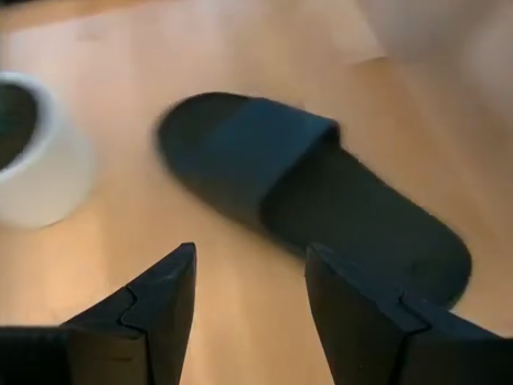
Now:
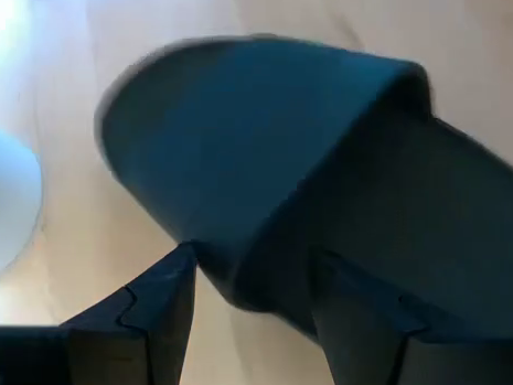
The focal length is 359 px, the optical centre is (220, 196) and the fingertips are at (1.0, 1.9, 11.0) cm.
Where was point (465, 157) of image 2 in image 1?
[357, 171]
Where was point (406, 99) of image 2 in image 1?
[330, 138]
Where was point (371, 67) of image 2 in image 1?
[315, 121]
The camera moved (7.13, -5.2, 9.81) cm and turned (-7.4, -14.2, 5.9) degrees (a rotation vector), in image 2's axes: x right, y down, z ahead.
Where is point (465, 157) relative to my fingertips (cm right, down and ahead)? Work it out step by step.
Match in image 1: (357, 171)
Lens distortion: small
With the camera's turn undone = (357, 171) rotated by (7.4, 14.2, -5.9) degrees = (470, 95)
Disparity in y = 95 - 157 = -62 px
Pixels from centre = 95 - 196 = -101 px
Depth = (focal length * move down - pixels from centre * move ahead) / disparity = (359 * (-5.2) - (-101) * 9.81) / (-62) = (-1866.8 - (-990.81)) / (-62) = -875.99 / (-62) = 14.1 cm
Right of the camera = (x - centre x) * depth / focal length = (465 - 220) * 14.1 / 359 = 9.6 cm
Down from the camera = (y - centre y) * depth / focal length = (157 - 196) * 14.1 / 359 = -1.5 cm
From the fingertips = (right, down, depth) - fingertips = (9.6, -1.5, 14.1) - (1.0, 1.9, 11.0) = (8.6, -3.4, 3.1) cm
If I closed now, would that point be between the fingertips? no
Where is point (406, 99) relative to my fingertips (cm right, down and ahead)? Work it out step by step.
Match in image 1: (330, 138)
Lens distortion: small
With the camera's turn undone = (330, 138) rotated by (7.4, 14.2, -5.9) degrees = (433, 61)
Disparity in y = 61 - 99 = -38 px
Pixels from centre = 61 - 196 = -135 px
Depth = (focal length * move down - pixels from centre * move ahead) / disparity = (359 * (-5.2) - (-135) * 9.81) / (-38) = (-1866.8 - (-1324.35)) / (-38) = -542.45 / (-38) = 14.3 cm
Right of the camera = (x - centre x) * depth / focal length = (406 - 220) * 14.3 / 359 = 7.4 cm
Down from the camera = (y - centre y) * depth / focal length = (99 - 196) * 14.3 / 359 = -3.9 cm
From the fingertips = (right, down, depth) - fingertips = (7.4, -3.9, 14.3) - (1.0, 1.9, 11.0) = (6.4, -5.8, 3.3) cm
If I closed now, would that point be between the fingertips? no
